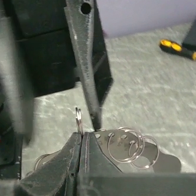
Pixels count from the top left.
Find the depth of the spot at pixel (37, 43). Answer in metres. Just the number. Answer: 0.199
Which sits in front relative to the camera, the spot at pixel (32, 49) or the spot at pixel (186, 69)? Answer: spot at pixel (32, 49)
Depth check: which is nearer the camera, the spot at pixel (6, 73) or the spot at pixel (189, 84)? Answer: spot at pixel (6, 73)
What's the spatial distance between the spot at pixel (37, 43) and the spot at pixel (189, 84) (metres)? Just the number. Answer: 0.471
